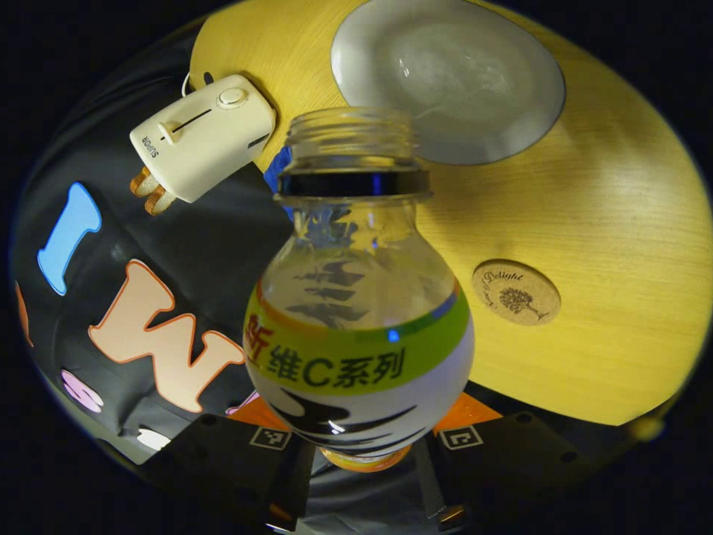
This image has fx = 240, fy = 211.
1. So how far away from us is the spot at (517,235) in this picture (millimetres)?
around 138 millimetres
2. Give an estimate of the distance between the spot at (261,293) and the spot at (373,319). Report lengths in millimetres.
around 39 millimetres
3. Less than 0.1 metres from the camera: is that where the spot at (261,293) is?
yes
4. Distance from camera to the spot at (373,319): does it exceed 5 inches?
no
